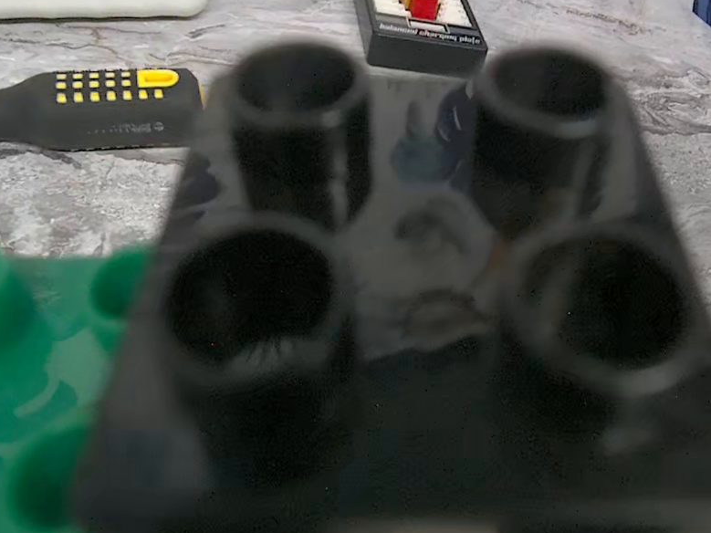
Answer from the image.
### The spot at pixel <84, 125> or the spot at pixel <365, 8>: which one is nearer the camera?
spot at pixel <84, 125>

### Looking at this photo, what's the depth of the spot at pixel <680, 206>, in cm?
30.9

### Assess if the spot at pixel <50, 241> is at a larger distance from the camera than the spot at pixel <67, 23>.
Nope

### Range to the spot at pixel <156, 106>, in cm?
24.2

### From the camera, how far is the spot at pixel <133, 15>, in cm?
31.2

